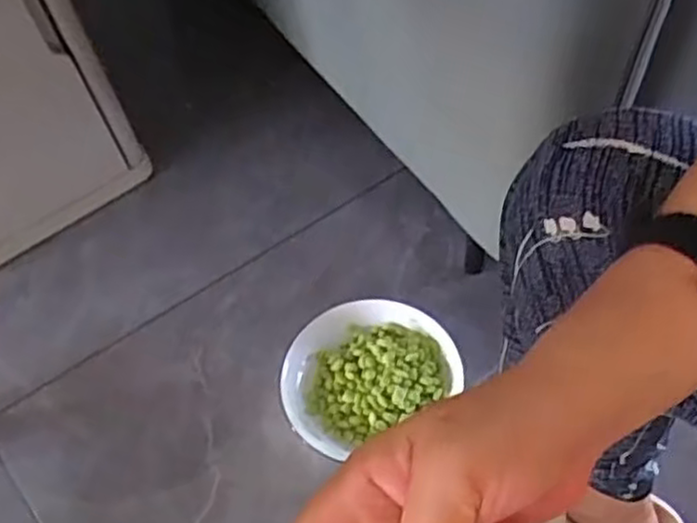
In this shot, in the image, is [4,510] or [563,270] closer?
[563,270]

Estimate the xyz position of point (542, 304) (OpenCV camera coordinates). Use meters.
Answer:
(0.106, 0.025, 0.390)

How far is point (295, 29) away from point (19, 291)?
1.426ft

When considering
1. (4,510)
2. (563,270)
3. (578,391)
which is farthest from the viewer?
(4,510)

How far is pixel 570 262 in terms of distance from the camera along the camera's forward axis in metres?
0.368

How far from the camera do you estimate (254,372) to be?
803mm

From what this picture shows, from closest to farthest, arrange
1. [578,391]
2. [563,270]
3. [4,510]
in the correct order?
[578,391] → [563,270] → [4,510]

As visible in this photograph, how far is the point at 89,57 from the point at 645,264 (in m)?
0.673

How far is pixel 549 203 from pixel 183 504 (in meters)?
0.525

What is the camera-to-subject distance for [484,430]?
9.10 inches

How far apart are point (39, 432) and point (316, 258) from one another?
347mm

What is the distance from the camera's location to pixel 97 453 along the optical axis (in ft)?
2.463

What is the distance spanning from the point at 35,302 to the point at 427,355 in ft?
1.521

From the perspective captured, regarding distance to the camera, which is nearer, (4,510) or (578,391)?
(578,391)

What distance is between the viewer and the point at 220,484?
73.8 cm

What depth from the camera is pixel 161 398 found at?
782mm

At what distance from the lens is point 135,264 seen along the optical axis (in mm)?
885

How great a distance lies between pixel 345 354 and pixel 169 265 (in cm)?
25.0

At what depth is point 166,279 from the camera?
88.5cm

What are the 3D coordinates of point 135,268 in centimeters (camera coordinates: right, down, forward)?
(-23.7, 1.7, 88.4)

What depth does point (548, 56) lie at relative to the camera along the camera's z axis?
1.924 ft

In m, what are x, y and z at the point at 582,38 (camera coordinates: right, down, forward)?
(0.174, -0.157, 0.557)
